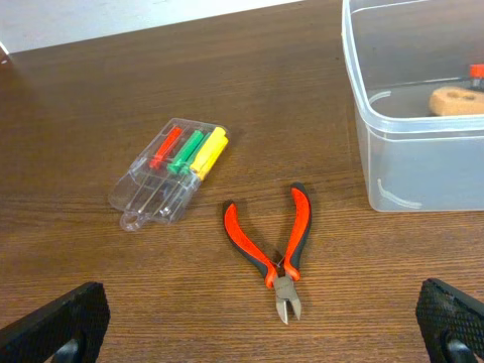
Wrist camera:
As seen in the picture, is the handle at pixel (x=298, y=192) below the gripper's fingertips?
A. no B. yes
A
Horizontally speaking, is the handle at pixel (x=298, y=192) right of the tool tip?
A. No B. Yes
B
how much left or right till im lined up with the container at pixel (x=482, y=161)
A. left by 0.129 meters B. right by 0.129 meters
B
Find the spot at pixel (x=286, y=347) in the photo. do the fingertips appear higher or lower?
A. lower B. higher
B
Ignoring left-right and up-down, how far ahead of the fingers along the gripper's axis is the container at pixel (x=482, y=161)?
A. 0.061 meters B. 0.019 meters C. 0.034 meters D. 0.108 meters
D
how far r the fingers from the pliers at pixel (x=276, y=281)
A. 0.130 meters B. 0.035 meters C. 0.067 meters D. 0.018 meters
A
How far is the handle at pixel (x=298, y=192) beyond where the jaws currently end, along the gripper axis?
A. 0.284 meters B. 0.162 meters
B
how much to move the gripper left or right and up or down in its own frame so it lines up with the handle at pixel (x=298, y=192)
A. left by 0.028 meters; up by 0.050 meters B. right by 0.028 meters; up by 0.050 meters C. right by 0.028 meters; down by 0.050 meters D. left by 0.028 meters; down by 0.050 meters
C
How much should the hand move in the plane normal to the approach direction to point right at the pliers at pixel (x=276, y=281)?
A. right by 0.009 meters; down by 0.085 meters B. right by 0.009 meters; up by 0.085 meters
A
